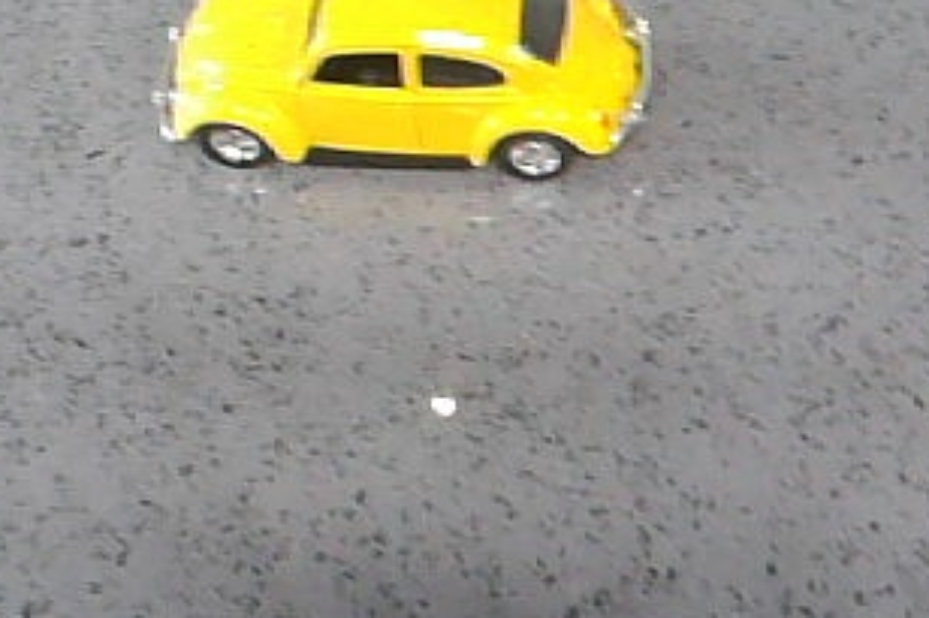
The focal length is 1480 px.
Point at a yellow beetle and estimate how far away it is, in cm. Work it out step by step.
Location: (423, 43)
Edges: (169, 42), (648, 62)
Size in the image = √((648 - 169)² + (62 - 42)²) = 479 px
Real size ≈ 11.0 cm
Depth = focal length × real size / size in the image = 1480 × 11.0 / 479 = 34.0 cm
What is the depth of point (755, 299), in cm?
31.6
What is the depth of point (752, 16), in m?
0.357
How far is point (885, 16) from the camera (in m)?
0.353
